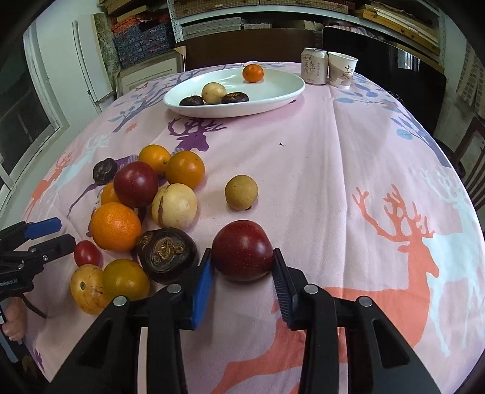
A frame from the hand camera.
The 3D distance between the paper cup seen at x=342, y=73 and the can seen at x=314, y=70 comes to 66 mm.
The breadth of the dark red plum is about 37 mm.
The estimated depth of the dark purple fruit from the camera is 117 mm.
